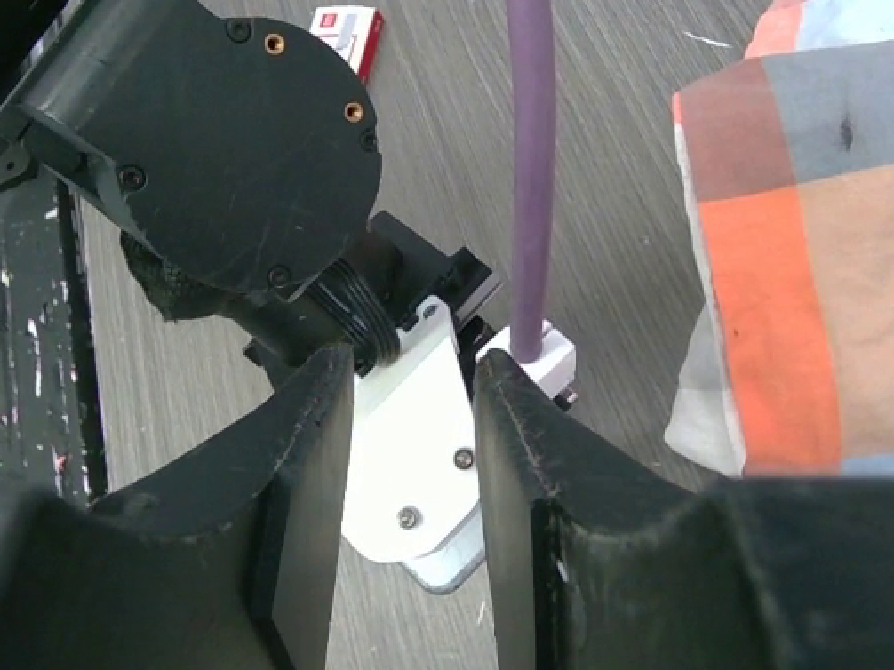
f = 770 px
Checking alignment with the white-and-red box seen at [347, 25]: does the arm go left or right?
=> Left
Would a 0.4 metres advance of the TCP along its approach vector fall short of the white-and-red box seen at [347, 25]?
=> Nope
